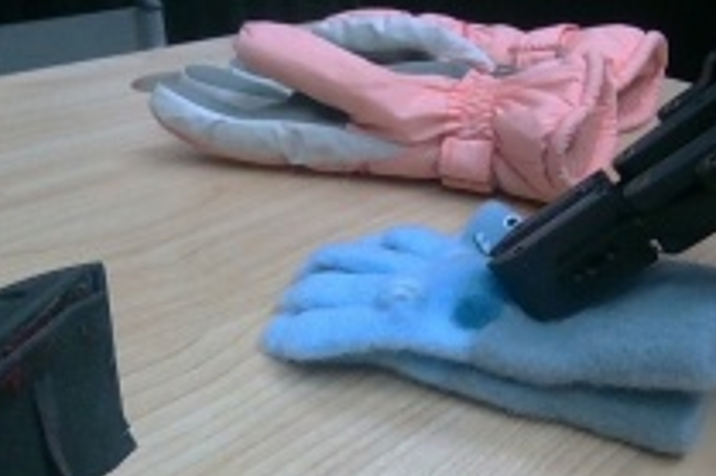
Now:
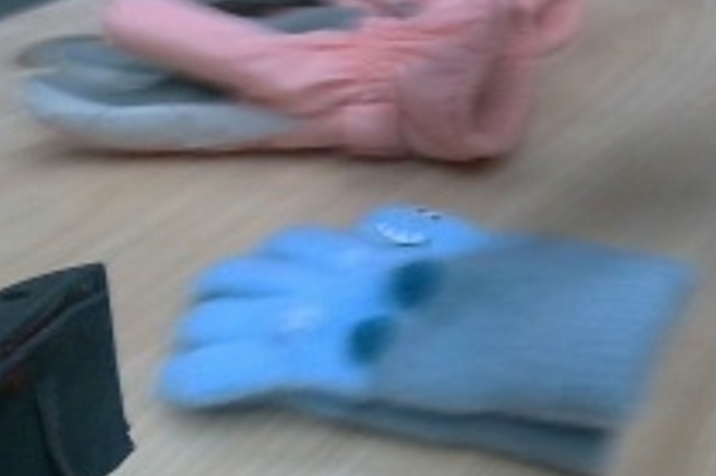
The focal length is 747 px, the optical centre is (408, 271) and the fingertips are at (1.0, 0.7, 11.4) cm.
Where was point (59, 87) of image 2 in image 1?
[183, 96]
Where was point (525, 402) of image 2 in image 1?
[617, 373]
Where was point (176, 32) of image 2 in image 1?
[301, 54]
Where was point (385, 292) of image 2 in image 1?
[483, 279]
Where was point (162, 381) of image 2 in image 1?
[265, 337]
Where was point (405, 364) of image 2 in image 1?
[501, 334]
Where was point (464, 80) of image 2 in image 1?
[559, 124]
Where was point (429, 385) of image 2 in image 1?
[525, 354]
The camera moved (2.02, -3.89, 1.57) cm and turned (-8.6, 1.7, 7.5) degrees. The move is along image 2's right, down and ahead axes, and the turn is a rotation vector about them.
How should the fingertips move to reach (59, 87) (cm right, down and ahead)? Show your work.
Same point in image 1: (183, 96)
Lens distortion: small
Without the rotation = (183, 96) rotated by (8.6, -1.7, -7.5) degrees = (118, 5)
Disparity in y = 5 - 87 = -82 px
Pixels from centre = 5 - 271 = -266 px
Depth = (focal length * move down - pixels from centre * move ahead) / disparity = (747 * (-3.89) - (-266) * 1.57) / (-82) = (-2905.83 - (-417.62)) / (-82) = -2488.21 / (-82) = 30.3 cm
Right of the camera = (x - centre x) * depth / focal length = (59 - 408) * 30.3 / 747 = -14.2 cm
Down from the camera = (y - centre y) * depth / focal length = (87 - 271) * 30.3 / 747 = -7.5 cm
Offset = (right, down, depth) - fingertips = (-14.2, -7.5, 30.3) - (1.0, 0.7, 11.4) = (-15.2, -8.2, 18.9) cm
Is that point where the fingertips would close? no
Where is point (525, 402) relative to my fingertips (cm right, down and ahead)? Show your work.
Same point in image 1: (617, 373)
Lens distortion: small
Without the rotation = (617, 373) rotated by (8.6, -1.7, -7.5) degrees = (596, 234)
Disparity in y = 234 - 402 = -168 px
Pixels from centre = 234 - 271 = -37 px
Depth = (focal length * move down - pixels from centre * move ahead) / disparity = (747 * (-3.89) - (-37) * 1.57) / (-168) = (-2905.83 - (-58.09)) / (-168) = -2847.74 / (-168) = 17.0 cm
Right of the camera = (x - centre x) * depth / focal length = (525 - 408) * 17.0 / 747 = 2.7 cm
Down from the camera = (y - centre y) * depth / focal length = (402 - 271) * 17.0 / 747 = 3.0 cm
Offset = (right, down, depth) - fingertips = (2.7, 3.0, 17.0) - (1.0, 0.7, 11.4) = (1.7, 2.3, 5.6) cm
Is that point where the fingertips would close? no
